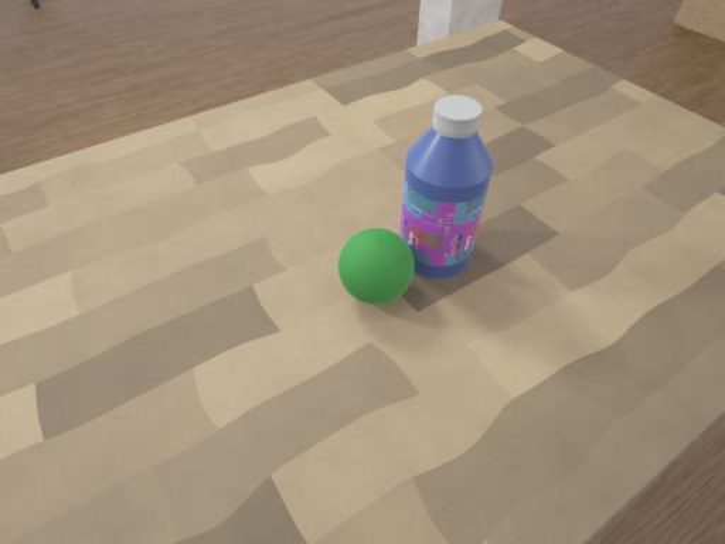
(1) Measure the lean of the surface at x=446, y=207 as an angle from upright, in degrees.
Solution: 0
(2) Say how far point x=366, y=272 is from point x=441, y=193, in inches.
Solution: 2.9
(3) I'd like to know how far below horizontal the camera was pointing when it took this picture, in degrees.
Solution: 49
